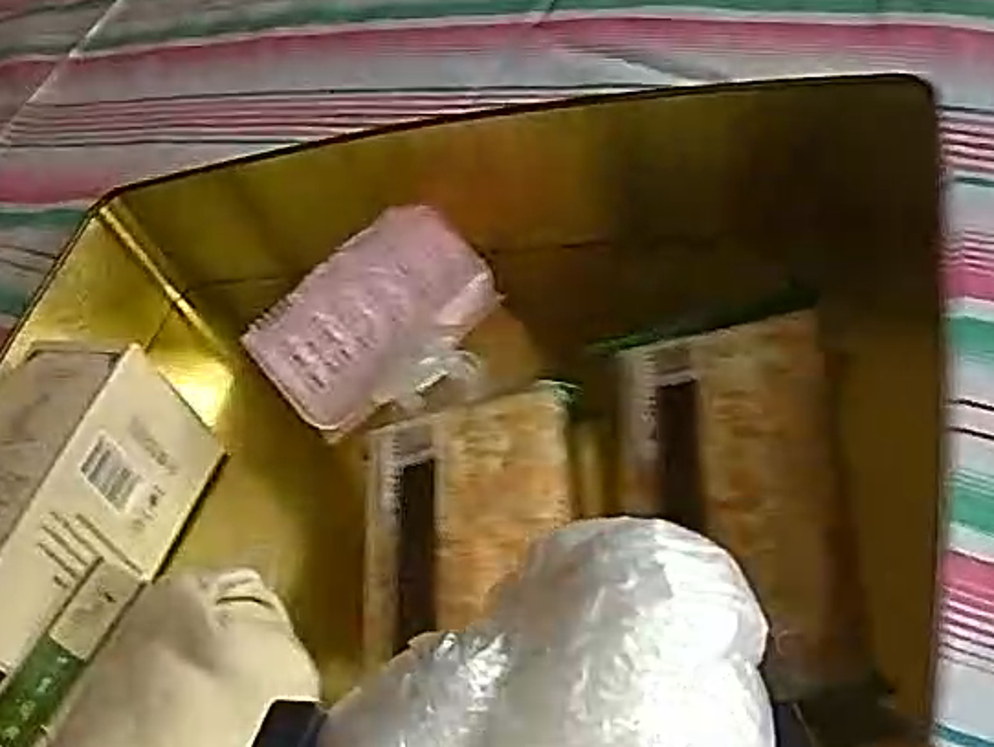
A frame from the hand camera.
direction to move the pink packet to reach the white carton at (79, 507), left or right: left
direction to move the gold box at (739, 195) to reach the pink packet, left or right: left
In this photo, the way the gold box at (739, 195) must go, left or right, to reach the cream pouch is left.
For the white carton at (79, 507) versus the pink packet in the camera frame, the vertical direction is down.
